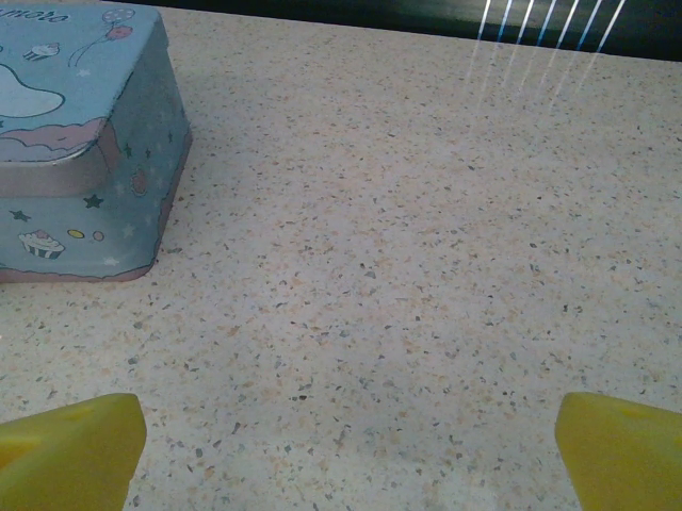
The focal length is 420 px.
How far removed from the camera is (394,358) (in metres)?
0.18

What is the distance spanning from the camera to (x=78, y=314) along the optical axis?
19.1 centimetres

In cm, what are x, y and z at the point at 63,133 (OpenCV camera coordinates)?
(-10.3, -4.7, 15.2)

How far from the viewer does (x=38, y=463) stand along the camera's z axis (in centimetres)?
6.5

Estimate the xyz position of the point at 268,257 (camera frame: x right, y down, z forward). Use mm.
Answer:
(-38, -1, 215)

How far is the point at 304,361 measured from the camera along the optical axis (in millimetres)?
180

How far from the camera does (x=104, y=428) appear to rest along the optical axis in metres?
0.08

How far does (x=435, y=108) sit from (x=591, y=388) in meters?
0.21

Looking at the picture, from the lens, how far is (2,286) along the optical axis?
198mm

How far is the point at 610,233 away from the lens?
23.3 centimetres

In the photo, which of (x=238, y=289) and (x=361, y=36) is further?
(x=361, y=36)

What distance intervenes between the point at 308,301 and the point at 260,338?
0.03 meters

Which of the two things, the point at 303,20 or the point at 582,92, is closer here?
the point at 582,92

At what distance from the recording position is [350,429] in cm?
16.3

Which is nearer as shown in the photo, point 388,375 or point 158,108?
point 388,375

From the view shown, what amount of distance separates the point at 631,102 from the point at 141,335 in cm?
37.5

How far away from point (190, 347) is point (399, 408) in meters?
0.09

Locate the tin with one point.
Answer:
(84,159)
